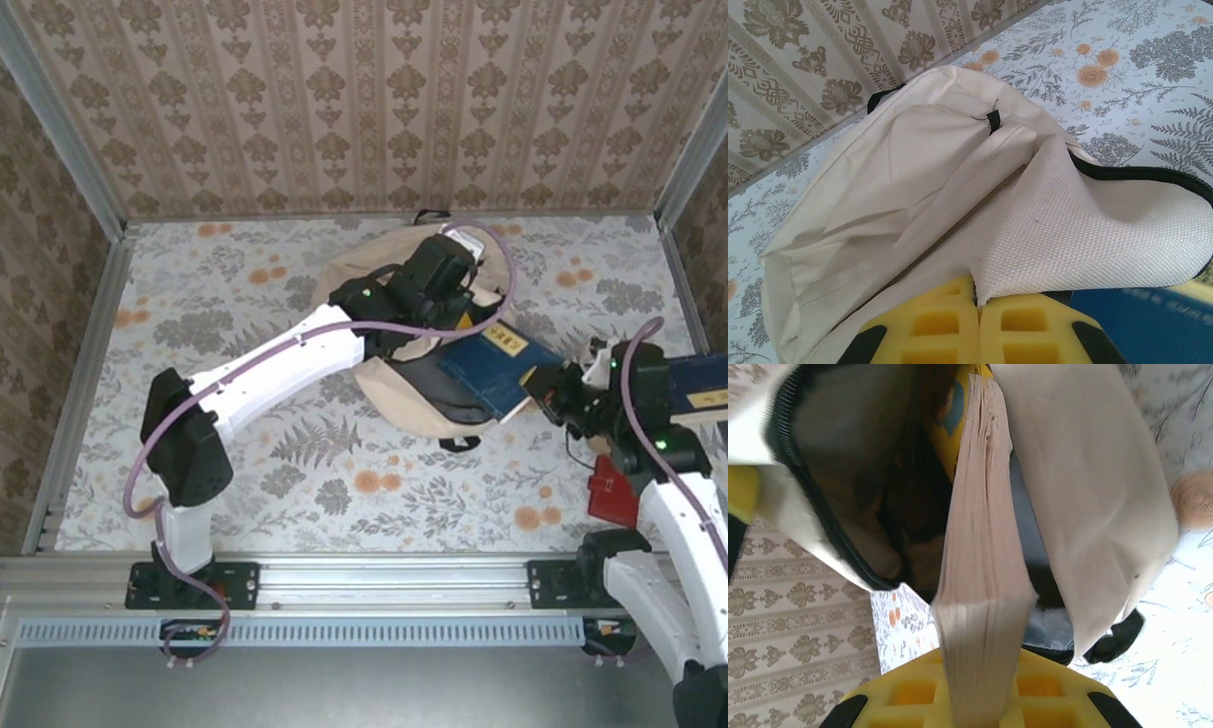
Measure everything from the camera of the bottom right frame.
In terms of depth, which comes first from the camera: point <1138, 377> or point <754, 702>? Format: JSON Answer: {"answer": "point <1138, 377>"}
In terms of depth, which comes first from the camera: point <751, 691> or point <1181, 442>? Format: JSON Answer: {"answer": "point <1181, 442>"}
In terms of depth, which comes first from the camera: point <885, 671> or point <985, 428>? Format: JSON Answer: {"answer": "point <985, 428>"}
